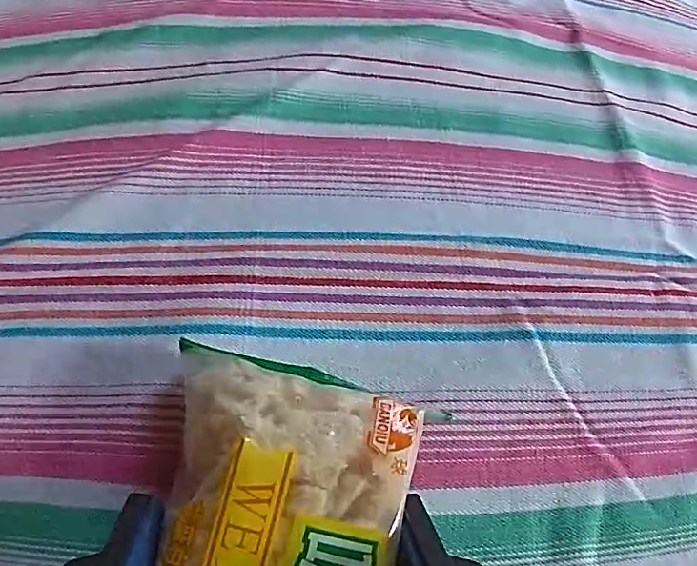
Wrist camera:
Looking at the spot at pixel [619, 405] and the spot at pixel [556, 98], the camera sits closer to the spot at pixel [619, 405].
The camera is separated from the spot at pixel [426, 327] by 0.153 meters.
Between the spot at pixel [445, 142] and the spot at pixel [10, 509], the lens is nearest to the spot at pixel [10, 509].
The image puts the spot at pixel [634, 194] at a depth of 0.188 meters.
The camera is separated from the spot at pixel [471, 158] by 0.185 meters.
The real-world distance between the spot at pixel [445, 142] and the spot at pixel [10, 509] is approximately 0.166 meters.
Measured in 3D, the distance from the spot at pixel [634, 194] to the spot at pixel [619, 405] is 0.080 meters.
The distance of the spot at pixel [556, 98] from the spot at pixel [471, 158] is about 0.055 meters.
